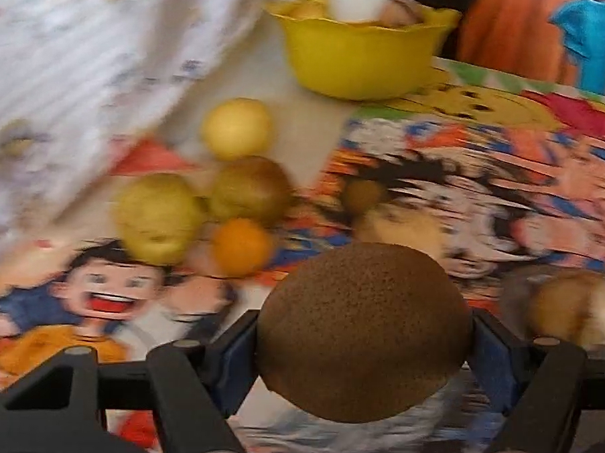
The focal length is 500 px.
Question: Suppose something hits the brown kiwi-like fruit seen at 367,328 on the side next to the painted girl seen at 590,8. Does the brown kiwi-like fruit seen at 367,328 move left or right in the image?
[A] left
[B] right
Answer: A

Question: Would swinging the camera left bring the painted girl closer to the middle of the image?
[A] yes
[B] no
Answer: B

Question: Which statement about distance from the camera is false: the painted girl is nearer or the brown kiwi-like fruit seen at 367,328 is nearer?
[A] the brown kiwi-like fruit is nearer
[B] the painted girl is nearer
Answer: B

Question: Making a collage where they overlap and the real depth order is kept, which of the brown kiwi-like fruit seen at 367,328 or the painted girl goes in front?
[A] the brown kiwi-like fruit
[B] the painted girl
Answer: A

